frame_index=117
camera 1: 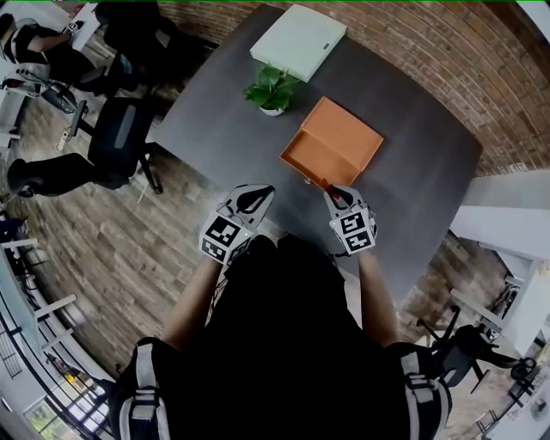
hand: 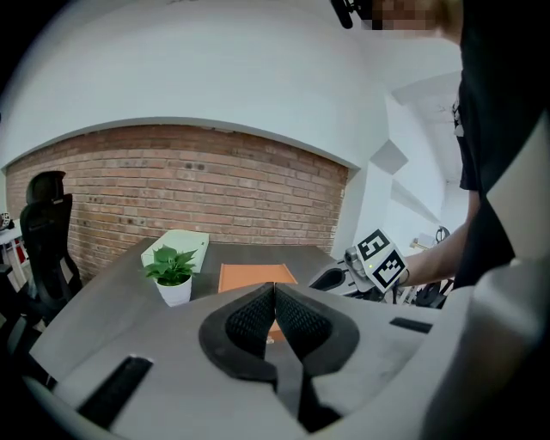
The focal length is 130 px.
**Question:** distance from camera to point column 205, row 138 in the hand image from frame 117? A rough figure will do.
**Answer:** 63 cm

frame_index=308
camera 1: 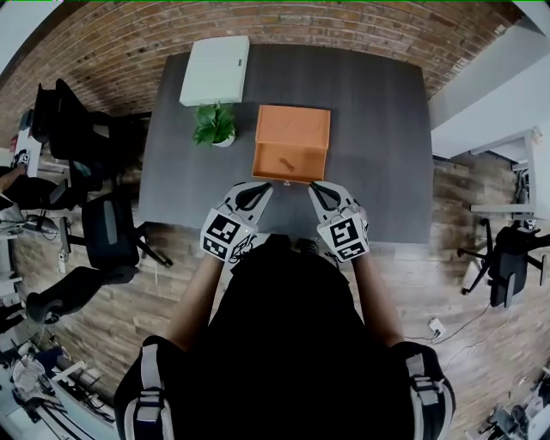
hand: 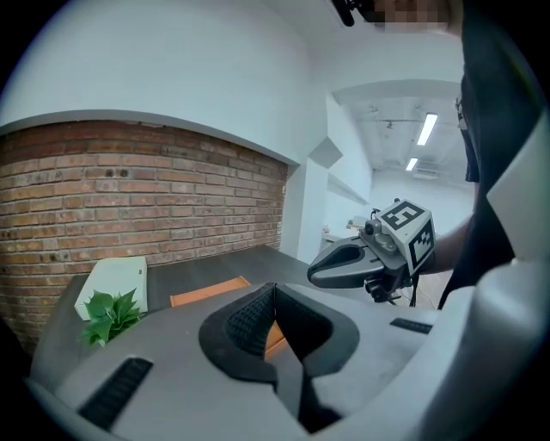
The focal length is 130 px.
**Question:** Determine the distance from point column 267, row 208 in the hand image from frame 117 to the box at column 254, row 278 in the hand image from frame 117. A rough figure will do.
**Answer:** 51 cm

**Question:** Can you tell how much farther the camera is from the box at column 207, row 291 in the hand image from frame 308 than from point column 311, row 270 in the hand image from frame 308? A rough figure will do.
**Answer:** 17 cm

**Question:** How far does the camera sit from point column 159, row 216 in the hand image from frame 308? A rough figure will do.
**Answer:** 51 cm

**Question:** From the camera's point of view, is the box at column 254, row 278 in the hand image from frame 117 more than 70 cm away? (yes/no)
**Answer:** No

